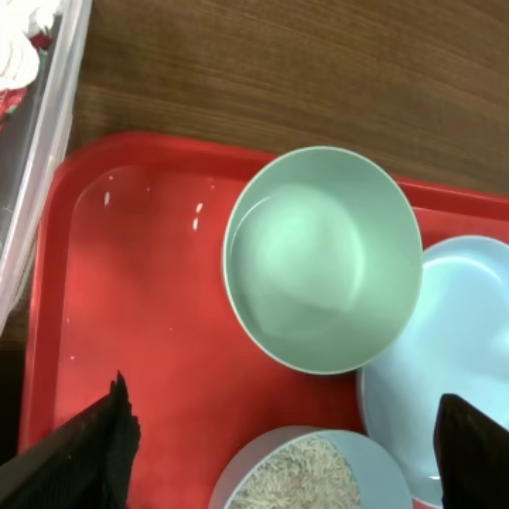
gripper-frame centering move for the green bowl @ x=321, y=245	right: 2 centimeters and down: 5 centimeters
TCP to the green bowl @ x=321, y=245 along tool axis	20 centimeters
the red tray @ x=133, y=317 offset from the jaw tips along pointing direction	14 centimeters
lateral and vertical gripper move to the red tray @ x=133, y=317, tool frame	left: 8 centimeters and down: 7 centimeters
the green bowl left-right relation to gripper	right
